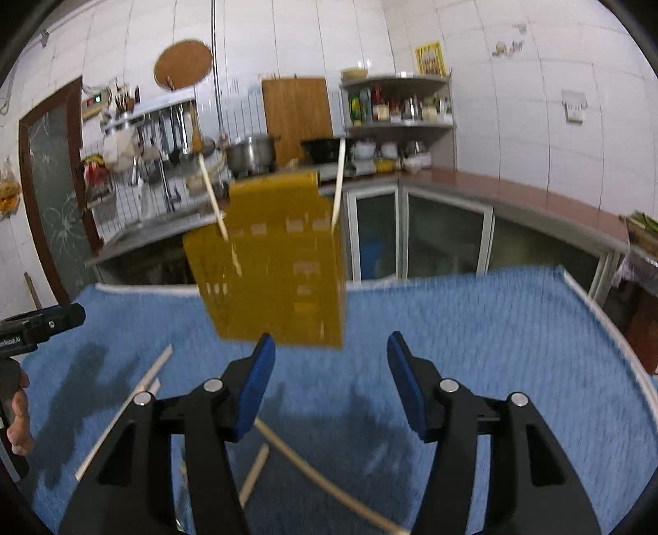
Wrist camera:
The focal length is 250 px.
Comparing the spot at pixel (175, 322) and the spot at pixel (392, 76), the more distant object is the spot at pixel (392, 76).
Measured in 3D, the distance from the spot at pixel (309, 345) to the spot at pixel (175, 322) is 203 mm.
Out of the spot at pixel (309, 345) and the spot at pixel (460, 224), the one further from the camera is the spot at pixel (460, 224).
The spot at pixel (495, 117) lies at roughly 1014 mm from the camera.
Looking at the spot at pixel (536, 188) and the spot at pixel (288, 464), what sits nearer the lens is the spot at pixel (288, 464).
